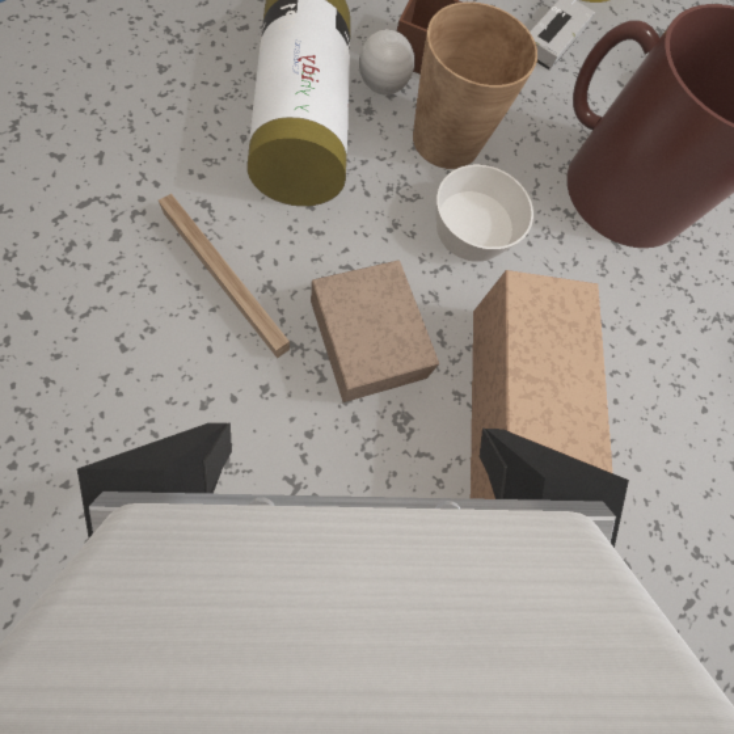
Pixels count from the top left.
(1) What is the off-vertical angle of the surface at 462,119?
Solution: 6 deg
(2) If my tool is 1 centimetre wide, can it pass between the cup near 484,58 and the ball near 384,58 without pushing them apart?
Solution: yes
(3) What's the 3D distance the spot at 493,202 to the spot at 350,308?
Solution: 14 centimetres
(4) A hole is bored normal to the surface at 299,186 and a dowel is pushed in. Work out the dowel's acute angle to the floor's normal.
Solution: 90 deg
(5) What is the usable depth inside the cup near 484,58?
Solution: 7 centimetres
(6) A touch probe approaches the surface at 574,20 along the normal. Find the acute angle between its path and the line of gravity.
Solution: 1 deg
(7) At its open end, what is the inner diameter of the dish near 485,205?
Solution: 6 centimetres
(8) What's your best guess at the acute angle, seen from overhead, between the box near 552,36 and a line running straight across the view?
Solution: 54 deg
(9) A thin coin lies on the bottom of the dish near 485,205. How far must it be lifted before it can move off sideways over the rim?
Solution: 2 centimetres
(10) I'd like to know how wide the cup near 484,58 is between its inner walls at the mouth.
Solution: 6 centimetres
